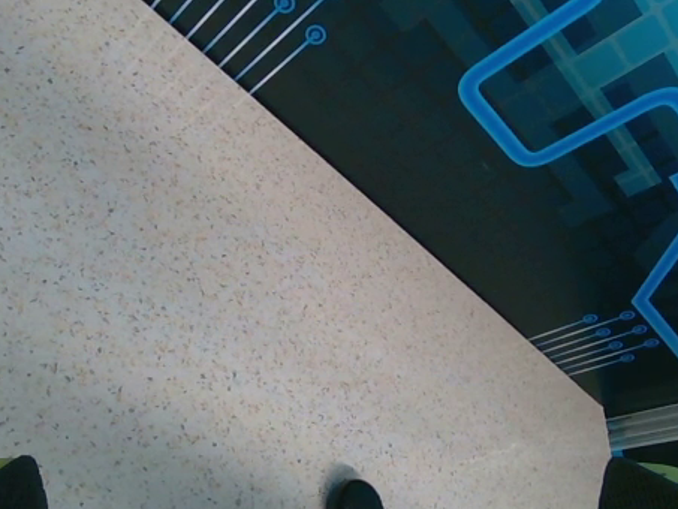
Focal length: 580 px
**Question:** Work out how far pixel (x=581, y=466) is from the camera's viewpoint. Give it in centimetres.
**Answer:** about 76.9 cm

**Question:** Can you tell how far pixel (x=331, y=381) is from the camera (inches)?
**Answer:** about 18.6 in

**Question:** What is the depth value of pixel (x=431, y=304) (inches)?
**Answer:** about 25.3 in

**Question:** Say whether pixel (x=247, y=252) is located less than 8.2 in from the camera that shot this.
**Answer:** no

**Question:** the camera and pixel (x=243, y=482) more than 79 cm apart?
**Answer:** no

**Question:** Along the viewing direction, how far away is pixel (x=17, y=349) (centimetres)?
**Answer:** about 30.0 cm

